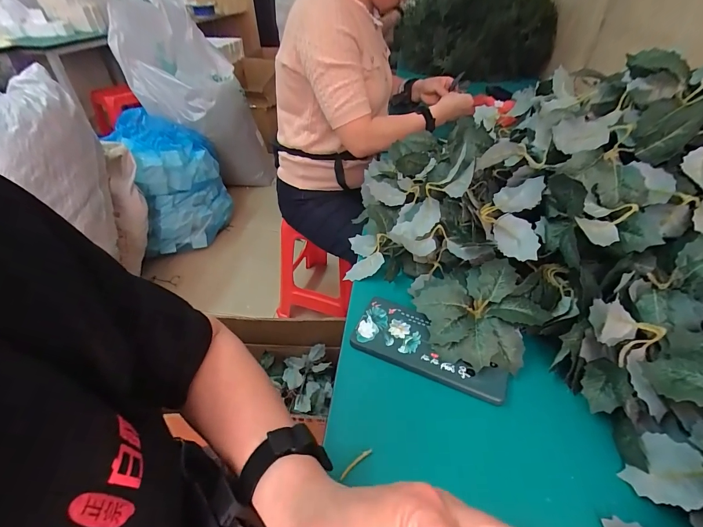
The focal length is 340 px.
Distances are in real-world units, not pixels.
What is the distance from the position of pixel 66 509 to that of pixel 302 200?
0.881m

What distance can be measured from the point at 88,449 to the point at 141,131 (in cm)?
183.8

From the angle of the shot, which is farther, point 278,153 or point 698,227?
point 278,153

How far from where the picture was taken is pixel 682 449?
0.266 meters

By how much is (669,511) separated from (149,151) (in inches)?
65.36

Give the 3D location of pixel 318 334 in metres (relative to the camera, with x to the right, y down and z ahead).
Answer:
(-0.094, 0.203, 0.968)

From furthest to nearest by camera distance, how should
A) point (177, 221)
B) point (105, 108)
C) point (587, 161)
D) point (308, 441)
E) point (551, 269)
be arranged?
point (105, 108), point (177, 221), point (551, 269), point (587, 161), point (308, 441)

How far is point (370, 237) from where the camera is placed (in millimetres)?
514

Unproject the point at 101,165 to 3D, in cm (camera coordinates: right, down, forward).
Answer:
(-77.8, -30.6, 105.7)

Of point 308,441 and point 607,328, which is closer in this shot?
point 308,441

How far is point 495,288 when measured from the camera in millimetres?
379

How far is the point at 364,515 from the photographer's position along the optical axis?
0.168m

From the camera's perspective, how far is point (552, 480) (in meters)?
0.289

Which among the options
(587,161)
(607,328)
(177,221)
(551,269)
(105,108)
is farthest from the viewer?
(105,108)

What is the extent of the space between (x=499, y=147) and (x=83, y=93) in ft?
9.046

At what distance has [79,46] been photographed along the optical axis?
2.083 meters

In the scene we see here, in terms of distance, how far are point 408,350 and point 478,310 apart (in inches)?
3.94

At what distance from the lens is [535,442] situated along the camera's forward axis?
0.309m

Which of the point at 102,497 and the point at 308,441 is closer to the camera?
the point at 102,497

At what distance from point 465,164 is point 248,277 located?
71.11 inches

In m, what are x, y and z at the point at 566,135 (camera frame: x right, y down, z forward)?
(0.233, -0.139, 0.368)

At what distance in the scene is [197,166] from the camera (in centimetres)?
155.5

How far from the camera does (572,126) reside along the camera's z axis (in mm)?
369
